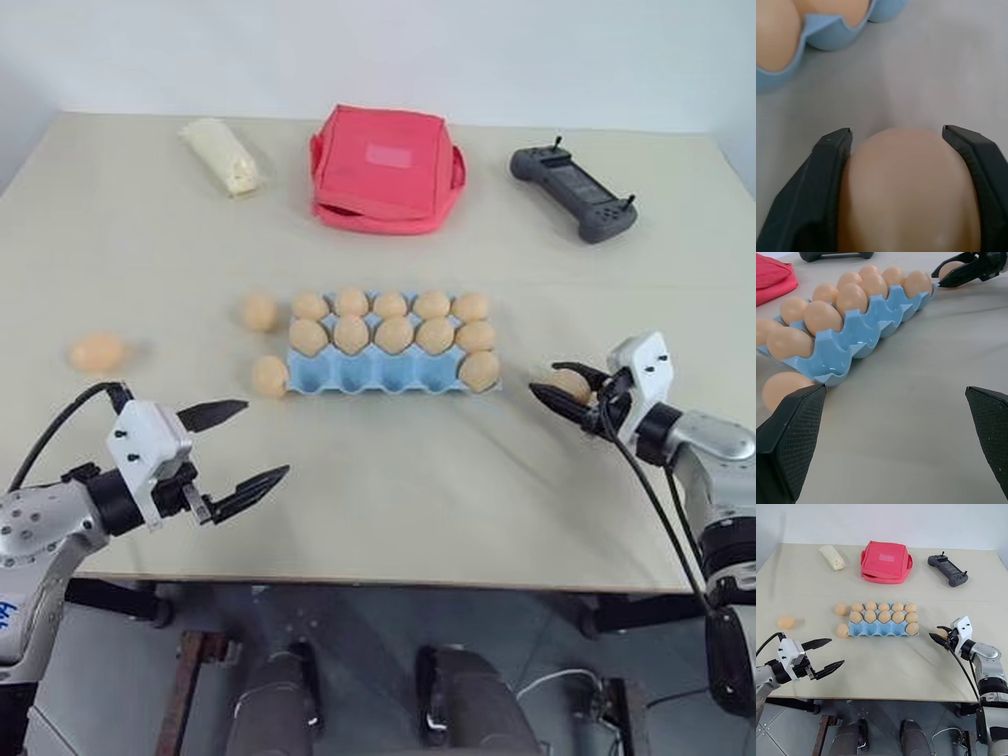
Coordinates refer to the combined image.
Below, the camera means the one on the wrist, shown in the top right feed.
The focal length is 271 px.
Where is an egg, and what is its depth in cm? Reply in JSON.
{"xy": [905, 205], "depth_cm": 6.2}
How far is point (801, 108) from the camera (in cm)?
12.8
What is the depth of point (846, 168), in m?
0.074
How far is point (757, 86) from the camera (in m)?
0.121
